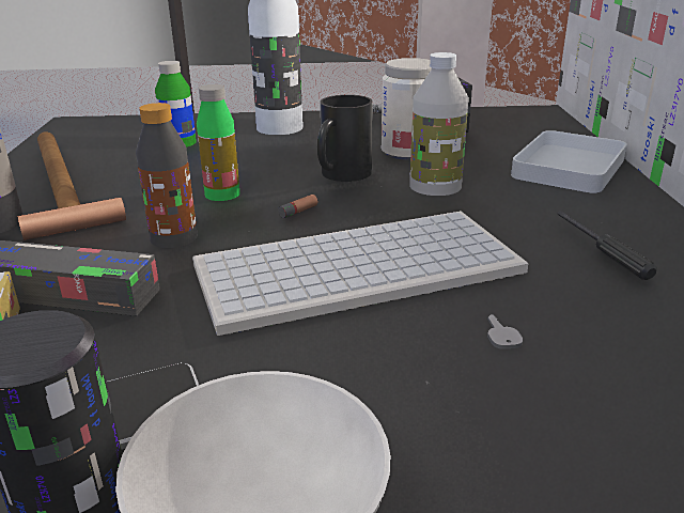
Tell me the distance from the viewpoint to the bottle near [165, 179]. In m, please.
0.656 m
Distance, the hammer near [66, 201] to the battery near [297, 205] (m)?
0.264 m
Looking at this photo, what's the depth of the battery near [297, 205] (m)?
0.759 m
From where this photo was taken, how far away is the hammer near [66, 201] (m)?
0.742 m
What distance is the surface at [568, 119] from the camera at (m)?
1.091 m
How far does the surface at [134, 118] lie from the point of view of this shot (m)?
1.133 m
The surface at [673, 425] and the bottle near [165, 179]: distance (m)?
0.494 m
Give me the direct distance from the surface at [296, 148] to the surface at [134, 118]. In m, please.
0.342 m
